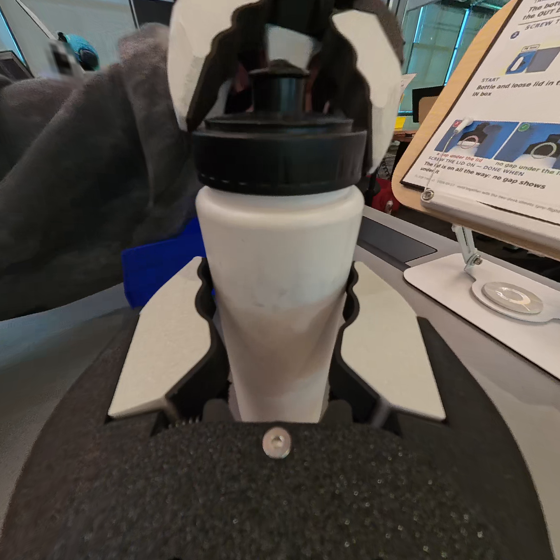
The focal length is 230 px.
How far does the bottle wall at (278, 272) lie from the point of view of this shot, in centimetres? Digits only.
8.8

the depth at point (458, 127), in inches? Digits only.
10.0

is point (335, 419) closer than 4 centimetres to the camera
no

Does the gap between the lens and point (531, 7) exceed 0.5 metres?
no

